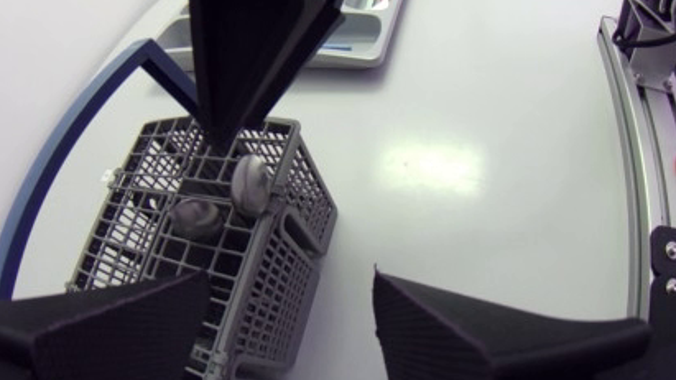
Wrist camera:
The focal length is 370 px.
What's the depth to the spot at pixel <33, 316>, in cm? About 4.1 centimeters
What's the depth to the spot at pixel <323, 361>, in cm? About 27.3 centimeters
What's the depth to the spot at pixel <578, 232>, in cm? About 26.9 centimeters
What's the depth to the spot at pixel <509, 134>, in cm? About 33.2 centimeters
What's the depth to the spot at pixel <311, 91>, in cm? About 42.3 centimeters
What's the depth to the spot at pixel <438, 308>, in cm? About 6.8 centimeters
